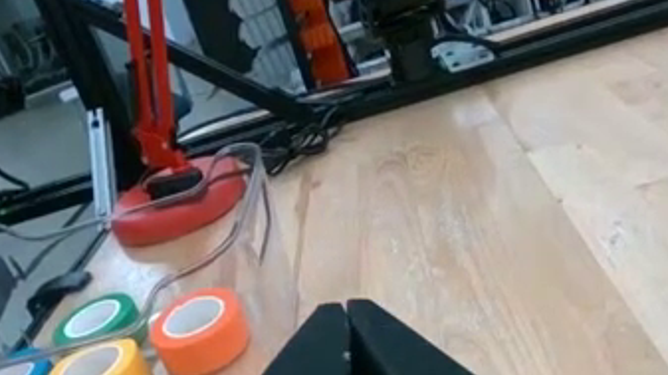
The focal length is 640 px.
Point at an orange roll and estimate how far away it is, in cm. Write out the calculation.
Position in the image: (201, 334)
Edges: (159, 354), (243, 312)
Apparent size = √((243 − 159)² + (354 − 312)²) = 94 px
Physical size ≈ 5.9 cm
Depth = focal length × physical size ÷ apparent size = 640 × 5.9 ÷ 94 = 40.2 cm
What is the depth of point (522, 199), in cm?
45.7
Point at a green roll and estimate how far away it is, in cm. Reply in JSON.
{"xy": [108, 312], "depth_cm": 47.0}
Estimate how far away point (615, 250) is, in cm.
36.9
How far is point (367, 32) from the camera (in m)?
0.712
